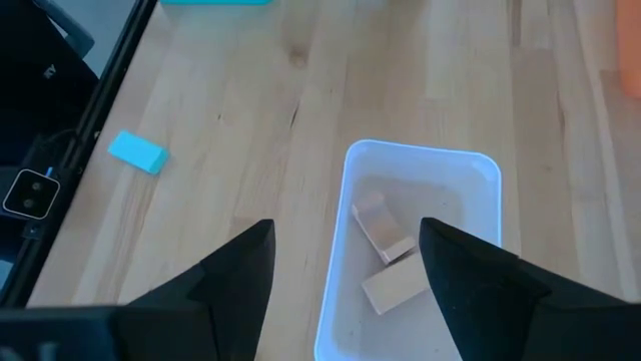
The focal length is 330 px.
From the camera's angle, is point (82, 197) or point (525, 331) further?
point (82, 197)

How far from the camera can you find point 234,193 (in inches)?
13.66

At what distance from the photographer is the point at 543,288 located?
62mm

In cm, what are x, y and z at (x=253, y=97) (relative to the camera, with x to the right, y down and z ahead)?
(-8.4, -9.9, 39.0)

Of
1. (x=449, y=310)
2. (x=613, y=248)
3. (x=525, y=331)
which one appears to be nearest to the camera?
(x=525, y=331)

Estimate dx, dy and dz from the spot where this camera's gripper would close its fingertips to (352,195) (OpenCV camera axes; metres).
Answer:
(0.019, -0.003, 0.219)

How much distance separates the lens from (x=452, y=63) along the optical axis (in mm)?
384

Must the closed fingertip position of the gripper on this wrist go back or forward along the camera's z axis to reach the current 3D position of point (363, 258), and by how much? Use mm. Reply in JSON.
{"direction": "forward", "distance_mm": 202}

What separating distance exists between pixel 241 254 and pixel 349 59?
0.37 metres

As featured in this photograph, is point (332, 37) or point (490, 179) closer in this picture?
point (490, 179)

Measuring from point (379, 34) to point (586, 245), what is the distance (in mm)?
323

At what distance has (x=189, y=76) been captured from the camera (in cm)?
41.1

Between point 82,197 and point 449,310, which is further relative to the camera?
point 82,197

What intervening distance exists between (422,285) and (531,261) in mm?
111

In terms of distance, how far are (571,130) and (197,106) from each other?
424mm

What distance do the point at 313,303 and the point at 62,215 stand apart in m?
0.29

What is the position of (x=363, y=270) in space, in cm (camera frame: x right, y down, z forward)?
(3.8, 8.6, 30.6)

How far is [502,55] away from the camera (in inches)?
15.09

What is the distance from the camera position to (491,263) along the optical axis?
0.240 feet

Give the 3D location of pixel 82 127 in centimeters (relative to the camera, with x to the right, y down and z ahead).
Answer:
(-29.2, -6.3, 38.7)

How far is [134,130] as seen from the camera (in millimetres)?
389

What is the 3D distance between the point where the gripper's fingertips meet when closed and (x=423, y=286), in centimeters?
20.2

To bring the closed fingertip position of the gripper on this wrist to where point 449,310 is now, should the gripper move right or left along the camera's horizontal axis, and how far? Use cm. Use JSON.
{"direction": "right", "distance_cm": 2.4}

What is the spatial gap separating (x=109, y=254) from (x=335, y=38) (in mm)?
363

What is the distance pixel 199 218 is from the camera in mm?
340

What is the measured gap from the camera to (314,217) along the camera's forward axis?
1.082ft

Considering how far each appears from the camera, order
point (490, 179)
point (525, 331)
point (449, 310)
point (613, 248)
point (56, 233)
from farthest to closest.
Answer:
point (56, 233) > point (613, 248) > point (490, 179) > point (449, 310) > point (525, 331)
